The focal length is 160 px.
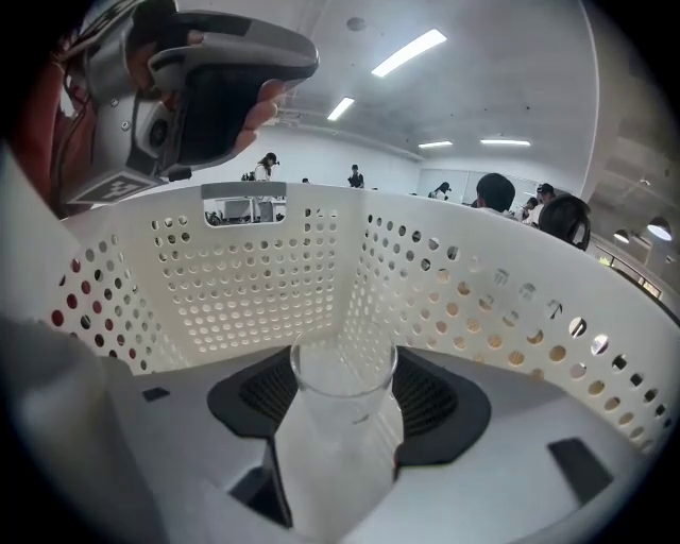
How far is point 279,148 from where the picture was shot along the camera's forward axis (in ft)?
12.678

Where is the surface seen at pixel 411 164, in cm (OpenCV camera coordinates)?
(260.9, -416.4, 542.0)

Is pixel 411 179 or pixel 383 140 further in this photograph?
pixel 411 179

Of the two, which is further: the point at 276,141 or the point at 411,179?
the point at 411,179

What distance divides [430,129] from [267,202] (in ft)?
18.741

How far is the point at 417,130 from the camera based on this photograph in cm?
423.7

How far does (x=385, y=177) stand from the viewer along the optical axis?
535.9 centimetres

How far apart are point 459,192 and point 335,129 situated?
171.90 inches

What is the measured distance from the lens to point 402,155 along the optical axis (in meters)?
5.149

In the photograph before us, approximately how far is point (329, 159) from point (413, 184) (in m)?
3.537

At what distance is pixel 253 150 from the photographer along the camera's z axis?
3.624 m

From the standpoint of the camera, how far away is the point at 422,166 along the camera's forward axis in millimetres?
5359

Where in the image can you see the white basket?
(255, 275)

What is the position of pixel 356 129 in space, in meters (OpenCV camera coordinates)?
(0.332, -4.290, 3.978)

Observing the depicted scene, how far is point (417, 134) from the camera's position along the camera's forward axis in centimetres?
452.5

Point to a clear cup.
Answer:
[344,385]

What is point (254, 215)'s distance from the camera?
403.0cm

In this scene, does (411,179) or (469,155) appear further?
(411,179)

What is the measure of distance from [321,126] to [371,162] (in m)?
2.062
